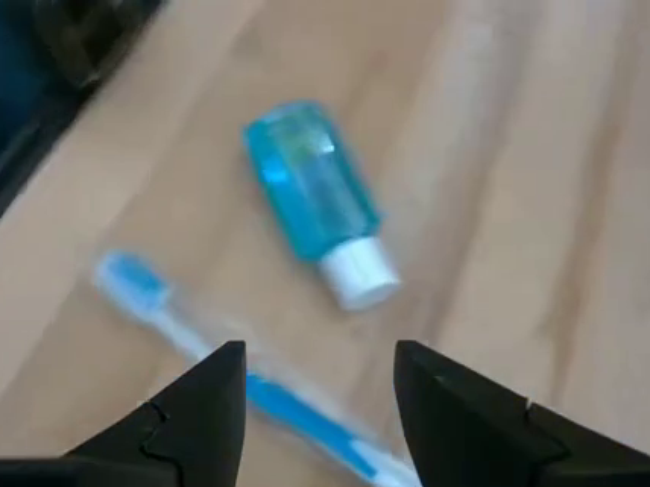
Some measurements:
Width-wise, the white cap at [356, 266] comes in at 24 mm.
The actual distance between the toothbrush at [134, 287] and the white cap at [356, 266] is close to 81 mm.
